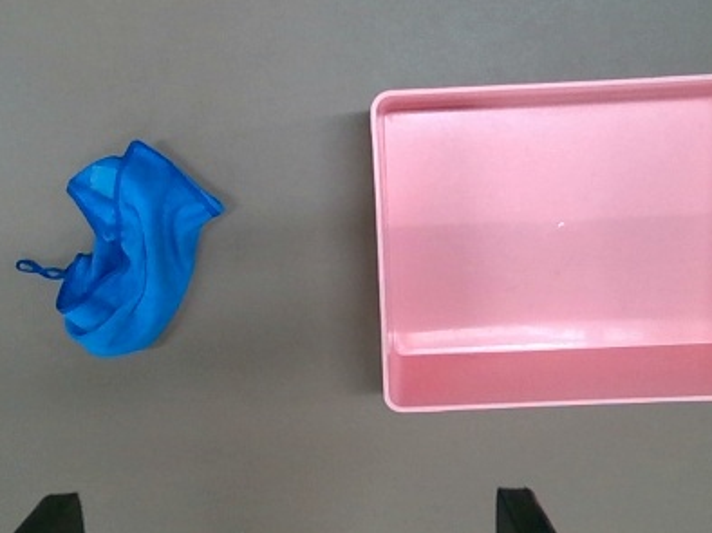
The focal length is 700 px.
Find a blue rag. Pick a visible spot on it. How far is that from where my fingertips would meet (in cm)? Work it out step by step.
Where the fingertips would meet: at (290, 503), depth ~ 16.4 cm
Blue rag: at (121, 291), depth ~ 60.6 cm
Ahead = object depth - fingertip depth = 60.6 - 16.4 = 44.2 cm
Right of the fingertips ~ -17.5 cm
Down from the fingertips ~ -2.2 cm
Distance = sqrt(ahead**2 + right**2 + down**2) = sqrt(44.2**2 + (-17.5)**2 + (-2.2)**2) = 47.6 cm
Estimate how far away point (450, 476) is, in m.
0.65
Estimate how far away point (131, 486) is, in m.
0.67
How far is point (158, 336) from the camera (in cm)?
64.2
